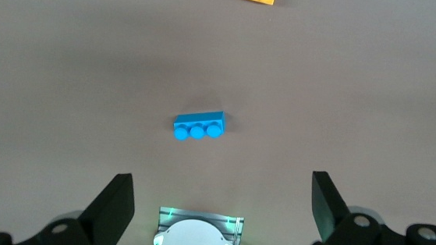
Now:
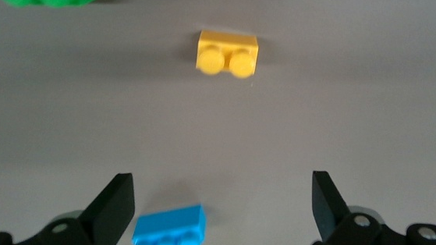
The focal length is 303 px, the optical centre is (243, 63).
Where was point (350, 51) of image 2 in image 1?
[338, 3]
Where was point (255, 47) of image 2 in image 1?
out of view
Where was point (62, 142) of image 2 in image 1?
[139, 46]
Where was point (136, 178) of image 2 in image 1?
[182, 82]
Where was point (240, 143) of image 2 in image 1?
[257, 64]
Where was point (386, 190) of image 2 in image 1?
[361, 120]
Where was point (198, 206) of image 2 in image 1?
[221, 111]
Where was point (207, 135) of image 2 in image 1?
[235, 54]
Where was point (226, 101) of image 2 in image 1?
[252, 30]
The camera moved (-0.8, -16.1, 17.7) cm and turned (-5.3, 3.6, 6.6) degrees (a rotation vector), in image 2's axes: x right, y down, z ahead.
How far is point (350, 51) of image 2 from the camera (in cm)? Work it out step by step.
Same point in image 1: (338, 3)
Lens distortion: small
Without the rotation = (338, 3) rotated by (5.3, -3.6, -6.6) degrees = (310, -35)
Disparity in y = -35 - 51 = -86 px
Pixels from centre = -35 - 63 = -98 px
Depth = (focal length × move down - pixels from centre × move ahead) / disparity = (303 × (-16.1) - (-98) × 17.7) / (-86) = (-4878.3 - (-1734.6)) / (-86) = -3143.7 / (-86) = 36.6 cm
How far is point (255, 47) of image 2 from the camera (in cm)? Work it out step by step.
Same point in image 1: out of view, so can't triangulate
Depth by eye ≈ 31.8 cm
